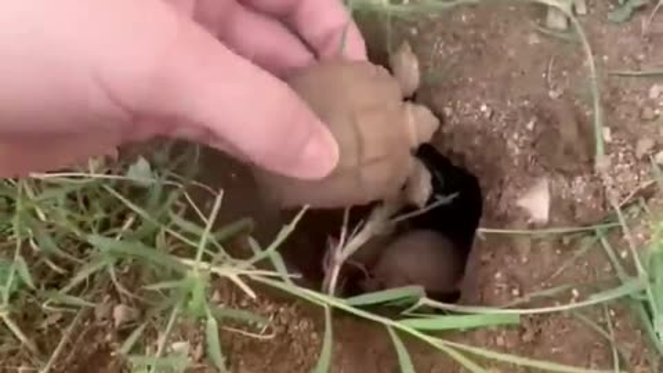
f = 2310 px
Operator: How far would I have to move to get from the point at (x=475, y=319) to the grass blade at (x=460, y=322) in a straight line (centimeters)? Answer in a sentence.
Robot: The grass blade at (x=460, y=322) lies at a distance from the point at (x=475, y=319) of about 0.4 cm.
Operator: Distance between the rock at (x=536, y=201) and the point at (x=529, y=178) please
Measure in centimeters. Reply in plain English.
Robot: Straight-line distance, the rock at (x=536, y=201) to the point at (x=529, y=178): 0.8 cm.
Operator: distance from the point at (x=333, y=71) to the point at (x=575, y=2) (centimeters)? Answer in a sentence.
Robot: A straight line from the point at (x=333, y=71) to the point at (x=575, y=2) would be 8.0 cm long.
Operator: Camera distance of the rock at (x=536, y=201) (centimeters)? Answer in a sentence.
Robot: The range from the camera to the rock at (x=536, y=201) is 66.4 cm.
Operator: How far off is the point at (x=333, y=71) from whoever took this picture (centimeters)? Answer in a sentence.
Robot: The point at (x=333, y=71) has a depth from the camera of 65.3 cm.
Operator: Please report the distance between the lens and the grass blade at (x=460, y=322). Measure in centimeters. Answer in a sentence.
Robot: The grass blade at (x=460, y=322) appears at a camera distance of 63.0 cm.
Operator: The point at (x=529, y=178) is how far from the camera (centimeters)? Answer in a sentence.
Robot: From the viewpoint of this photo, the point at (x=529, y=178) is 66.9 cm away.
